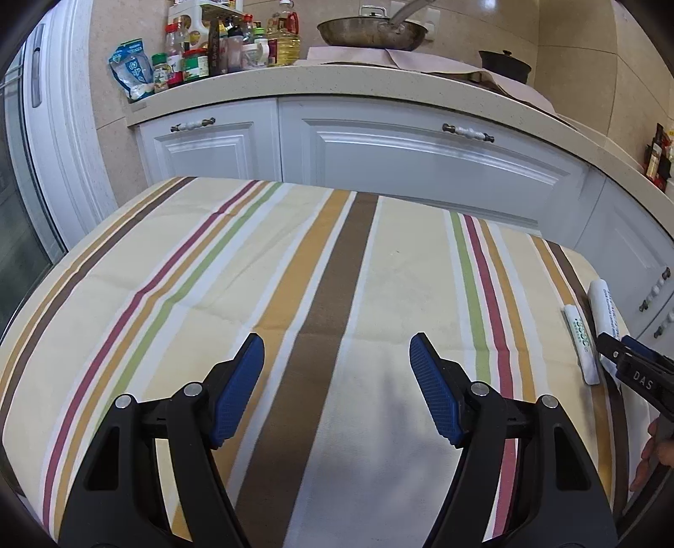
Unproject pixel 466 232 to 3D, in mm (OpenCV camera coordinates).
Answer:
(153, -48, 281)

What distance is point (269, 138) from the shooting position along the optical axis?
0.479m

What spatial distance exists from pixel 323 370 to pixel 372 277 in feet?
0.305

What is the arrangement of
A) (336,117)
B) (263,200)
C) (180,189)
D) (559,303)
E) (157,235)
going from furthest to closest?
(336,117), (180,189), (263,200), (157,235), (559,303)

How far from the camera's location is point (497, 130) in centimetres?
41.0

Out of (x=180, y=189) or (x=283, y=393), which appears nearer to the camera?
(x=283, y=393)

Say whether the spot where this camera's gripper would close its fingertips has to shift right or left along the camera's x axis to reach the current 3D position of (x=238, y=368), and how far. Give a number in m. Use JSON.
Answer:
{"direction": "left", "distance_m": 0.038}

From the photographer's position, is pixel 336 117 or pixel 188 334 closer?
pixel 188 334

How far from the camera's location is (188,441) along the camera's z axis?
0.050 metres

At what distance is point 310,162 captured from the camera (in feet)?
1.721

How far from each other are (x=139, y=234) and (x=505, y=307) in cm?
41.7

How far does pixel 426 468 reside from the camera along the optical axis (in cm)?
10.7

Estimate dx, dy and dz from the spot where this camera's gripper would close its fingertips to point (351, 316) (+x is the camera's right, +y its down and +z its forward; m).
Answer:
(0.010, -0.003, 0.056)

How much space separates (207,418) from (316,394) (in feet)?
0.285

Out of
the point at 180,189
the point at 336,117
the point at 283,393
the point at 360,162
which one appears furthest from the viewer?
the point at 360,162

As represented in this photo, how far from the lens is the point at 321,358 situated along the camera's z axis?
161 millimetres

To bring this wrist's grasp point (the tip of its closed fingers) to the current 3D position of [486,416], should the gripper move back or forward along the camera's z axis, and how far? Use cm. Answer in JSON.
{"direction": "back", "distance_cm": 7.0}

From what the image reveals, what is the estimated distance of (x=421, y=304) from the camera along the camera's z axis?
0.196 metres

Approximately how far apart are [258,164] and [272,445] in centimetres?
54.1

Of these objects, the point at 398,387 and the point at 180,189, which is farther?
the point at 180,189

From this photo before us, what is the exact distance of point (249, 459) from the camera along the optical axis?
109 mm

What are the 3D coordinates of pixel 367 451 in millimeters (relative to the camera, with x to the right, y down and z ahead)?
(16, 97, 117)

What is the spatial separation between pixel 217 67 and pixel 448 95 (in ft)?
1.728

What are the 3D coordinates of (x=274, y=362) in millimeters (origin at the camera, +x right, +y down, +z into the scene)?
(-41, 58, 156)

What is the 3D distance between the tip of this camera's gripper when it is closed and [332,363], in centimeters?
3.6

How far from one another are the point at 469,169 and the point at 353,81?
0.306 meters

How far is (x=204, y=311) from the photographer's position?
182mm
